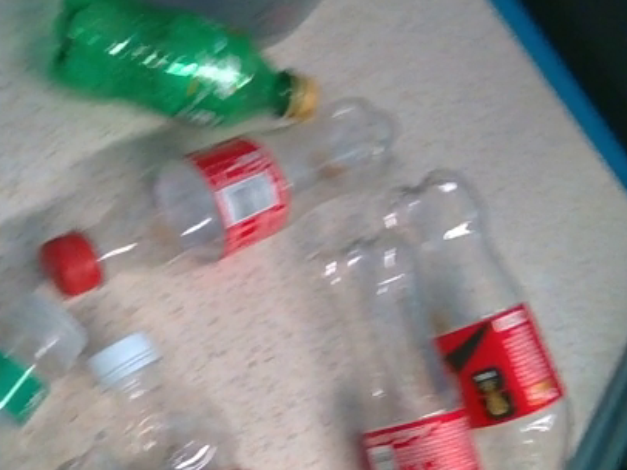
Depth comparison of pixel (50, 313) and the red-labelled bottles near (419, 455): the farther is the red-labelled bottles near (419, 455).
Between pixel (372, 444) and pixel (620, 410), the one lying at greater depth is pixel (620, 410).
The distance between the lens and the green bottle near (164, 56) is 13 in.
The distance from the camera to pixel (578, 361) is 20 in.
